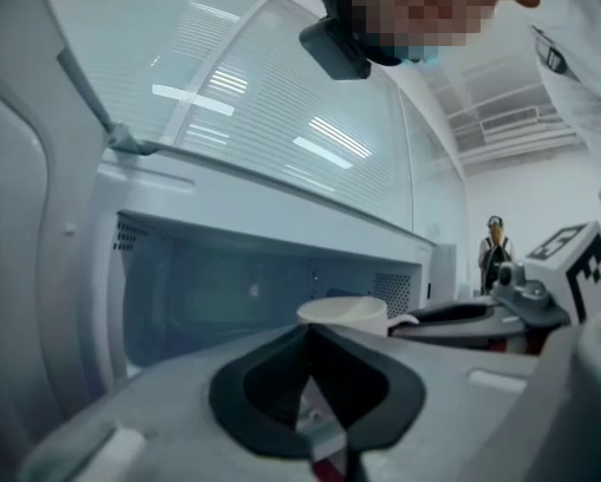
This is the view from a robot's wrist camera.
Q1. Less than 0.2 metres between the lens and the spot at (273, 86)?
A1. nope

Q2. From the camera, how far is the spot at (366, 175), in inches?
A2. Maybe 28.8 inches.

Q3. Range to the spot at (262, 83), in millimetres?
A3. That's 451 millimetres.

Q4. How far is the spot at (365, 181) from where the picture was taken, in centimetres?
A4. The depth is 72.3 centimetres.

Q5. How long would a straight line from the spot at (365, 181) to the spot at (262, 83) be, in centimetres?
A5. 54.4 centimetres or so.

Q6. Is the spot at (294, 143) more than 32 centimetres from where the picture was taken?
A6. yep

